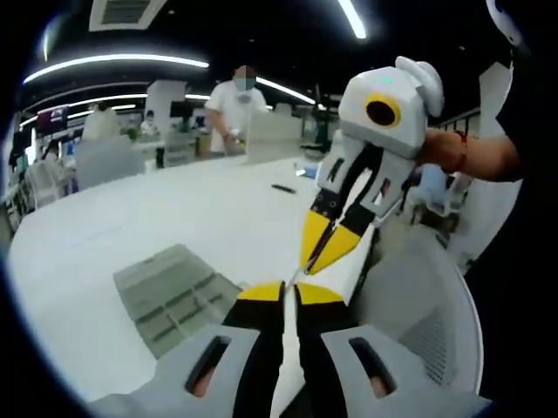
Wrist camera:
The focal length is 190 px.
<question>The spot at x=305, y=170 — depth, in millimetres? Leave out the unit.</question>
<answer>1113</answer>
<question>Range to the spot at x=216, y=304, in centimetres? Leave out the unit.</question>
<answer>25.1</answer>
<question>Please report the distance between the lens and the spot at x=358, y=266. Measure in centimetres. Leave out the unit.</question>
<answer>37.8</answer>
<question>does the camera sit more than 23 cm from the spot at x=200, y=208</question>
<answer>yes</answer>
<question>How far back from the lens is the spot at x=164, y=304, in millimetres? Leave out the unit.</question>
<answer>183</answer>
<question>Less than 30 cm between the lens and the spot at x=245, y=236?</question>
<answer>no</answer>
